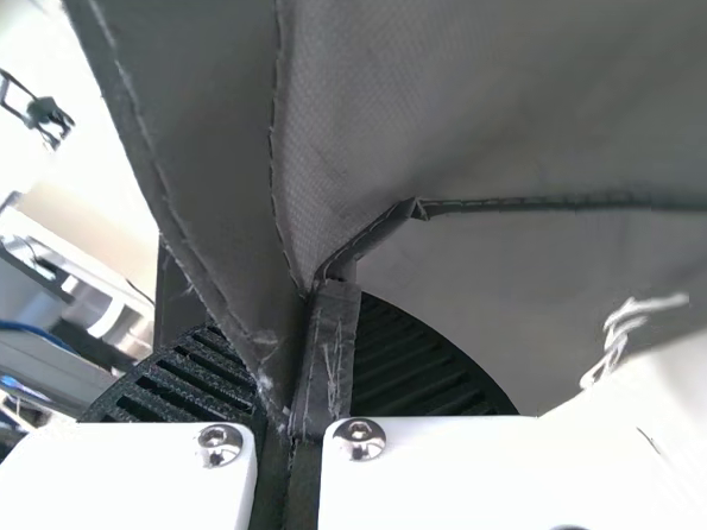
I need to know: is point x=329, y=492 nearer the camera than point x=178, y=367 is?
Yep.
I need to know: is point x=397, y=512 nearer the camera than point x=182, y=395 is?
Yep.
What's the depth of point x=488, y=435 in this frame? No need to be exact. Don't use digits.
Sixty-seven millimetres.
